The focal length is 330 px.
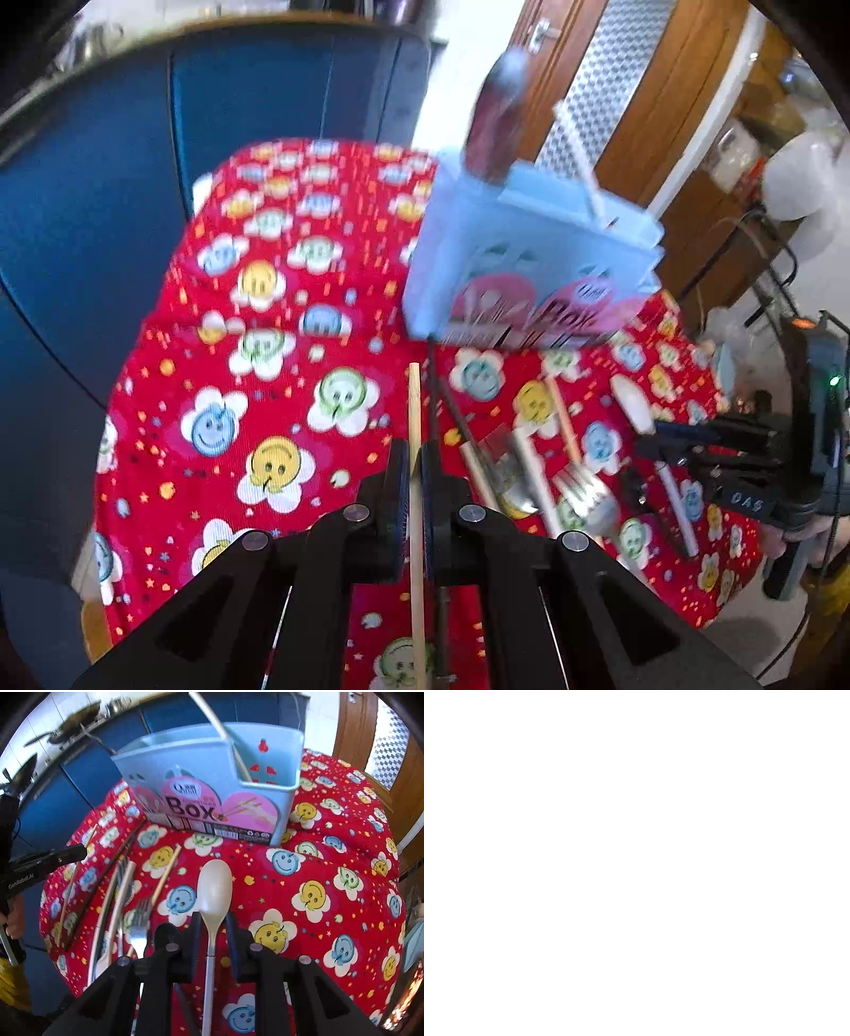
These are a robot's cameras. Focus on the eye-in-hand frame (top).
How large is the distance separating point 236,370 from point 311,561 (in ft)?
0.463

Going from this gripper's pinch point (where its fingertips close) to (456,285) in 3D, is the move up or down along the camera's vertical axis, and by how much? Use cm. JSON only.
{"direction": "up", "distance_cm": 7.8}

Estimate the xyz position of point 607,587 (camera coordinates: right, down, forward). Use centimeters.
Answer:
(4.2, 4.9, 5.1)

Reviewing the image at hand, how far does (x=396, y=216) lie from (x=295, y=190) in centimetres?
10.9

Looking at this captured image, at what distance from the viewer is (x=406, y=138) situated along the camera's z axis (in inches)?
50.05

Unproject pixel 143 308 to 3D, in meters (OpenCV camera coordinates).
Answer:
(-0.556, -0.113, 0.485)

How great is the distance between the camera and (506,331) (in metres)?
0.213

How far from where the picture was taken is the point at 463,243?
0.156m

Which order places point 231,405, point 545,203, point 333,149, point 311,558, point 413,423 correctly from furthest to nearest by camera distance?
point 333,149, point 545,203, point 231,405, point 413,423, point 311,558

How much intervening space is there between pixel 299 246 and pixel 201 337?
0.103m

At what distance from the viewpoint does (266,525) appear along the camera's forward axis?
0.131m

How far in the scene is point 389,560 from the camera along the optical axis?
0.069 metres

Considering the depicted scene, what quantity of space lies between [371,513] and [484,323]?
5.95 inches

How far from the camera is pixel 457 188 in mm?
137

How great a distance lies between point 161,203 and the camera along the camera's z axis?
41.0 centimetres

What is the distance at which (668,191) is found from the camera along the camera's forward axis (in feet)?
3.307

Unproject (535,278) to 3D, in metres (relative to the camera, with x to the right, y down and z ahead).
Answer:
(0.066, -0.049, 0.173)

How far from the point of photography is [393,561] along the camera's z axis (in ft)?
0.224

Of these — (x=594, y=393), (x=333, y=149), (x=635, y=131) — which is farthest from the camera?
(x=635, y=131)

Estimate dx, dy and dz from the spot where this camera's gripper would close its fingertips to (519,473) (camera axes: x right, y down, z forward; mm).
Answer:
(59, 29, 46)

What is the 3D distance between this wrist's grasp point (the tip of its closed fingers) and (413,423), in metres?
0.011

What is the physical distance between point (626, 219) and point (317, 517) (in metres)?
0.301

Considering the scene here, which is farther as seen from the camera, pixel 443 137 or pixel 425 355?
pixel 443 137

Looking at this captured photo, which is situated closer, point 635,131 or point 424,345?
point 424,345

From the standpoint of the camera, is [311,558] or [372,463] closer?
[311,558]

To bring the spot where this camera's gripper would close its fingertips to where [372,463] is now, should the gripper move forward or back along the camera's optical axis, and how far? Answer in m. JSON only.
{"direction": "forward", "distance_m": 0.031}

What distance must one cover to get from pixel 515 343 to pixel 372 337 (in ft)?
0.330
